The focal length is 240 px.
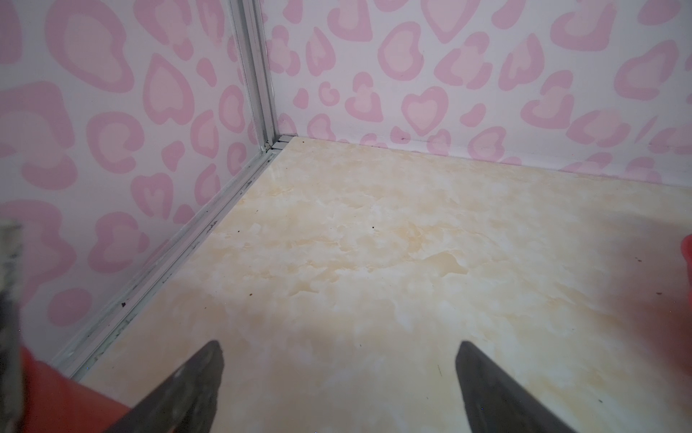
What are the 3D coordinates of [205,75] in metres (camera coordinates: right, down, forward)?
(-0.189, -0.187, 0.347)

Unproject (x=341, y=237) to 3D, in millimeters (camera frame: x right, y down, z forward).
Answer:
(4, 23, 278)

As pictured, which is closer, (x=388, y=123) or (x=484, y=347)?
(x=484, y=347)

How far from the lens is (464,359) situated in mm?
88

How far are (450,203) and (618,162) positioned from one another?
30.3 cm

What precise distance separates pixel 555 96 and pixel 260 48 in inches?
18.03

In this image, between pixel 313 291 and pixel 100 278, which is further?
pixel 100 278

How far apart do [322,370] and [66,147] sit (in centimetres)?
28.9

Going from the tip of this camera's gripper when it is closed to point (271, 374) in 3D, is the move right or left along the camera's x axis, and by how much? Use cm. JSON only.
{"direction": "left", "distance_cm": 4.9}

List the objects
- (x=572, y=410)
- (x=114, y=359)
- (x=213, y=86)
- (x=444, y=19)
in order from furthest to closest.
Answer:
(x=213, y=86) → (x=444, y=19) → (x=114, y=359) → (x=572, y=410)

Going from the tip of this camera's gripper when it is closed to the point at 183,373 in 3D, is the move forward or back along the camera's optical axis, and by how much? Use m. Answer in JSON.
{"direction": "back", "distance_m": 0.018}

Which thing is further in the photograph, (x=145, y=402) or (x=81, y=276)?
(x=81, y=276)

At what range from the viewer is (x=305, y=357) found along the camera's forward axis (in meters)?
0.189

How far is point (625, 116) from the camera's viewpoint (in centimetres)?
34.4

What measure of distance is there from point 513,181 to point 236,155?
453mm

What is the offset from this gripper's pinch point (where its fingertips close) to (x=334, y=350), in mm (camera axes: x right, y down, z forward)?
(-2, 49, 98)

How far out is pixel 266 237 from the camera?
0.913 feet

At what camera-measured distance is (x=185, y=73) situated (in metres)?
0.317

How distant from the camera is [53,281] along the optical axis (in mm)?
222

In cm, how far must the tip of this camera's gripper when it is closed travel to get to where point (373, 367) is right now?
11.0

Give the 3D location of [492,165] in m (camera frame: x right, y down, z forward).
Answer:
(0.247, -0.076, 0.387)

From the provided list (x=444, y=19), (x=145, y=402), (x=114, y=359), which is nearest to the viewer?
(x=145, y=402)

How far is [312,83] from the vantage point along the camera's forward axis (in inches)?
17.04

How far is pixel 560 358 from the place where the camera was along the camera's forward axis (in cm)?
18.8

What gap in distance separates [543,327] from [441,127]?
1.027 ft

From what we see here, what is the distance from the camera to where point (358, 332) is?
7.97 inches

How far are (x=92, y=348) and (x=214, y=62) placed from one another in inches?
13.97
